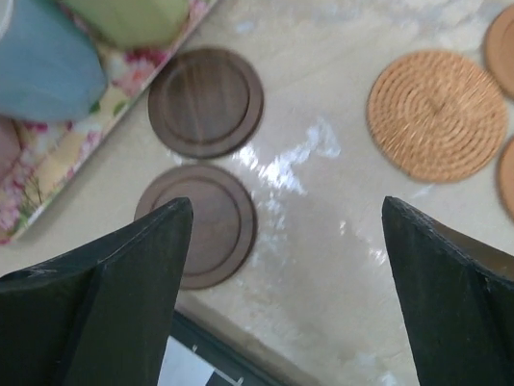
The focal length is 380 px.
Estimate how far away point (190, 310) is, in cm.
26.5
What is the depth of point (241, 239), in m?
0.266
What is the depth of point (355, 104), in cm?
28.5
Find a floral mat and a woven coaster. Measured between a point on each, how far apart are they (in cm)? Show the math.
Floral mat: pixel (138, 70), depth ≈ 30.0 cm
Woven coaster: pixel (437, 115), depth ≈ 27.3 cm
Gap across the image ≈ 23.1 cm
Depth gap = 30.0 − 27.3 = 2.7 cm
Total distance = √(gap across the image² + depth gap²) = √(23.1² + 2.7²) = 23.3 cm
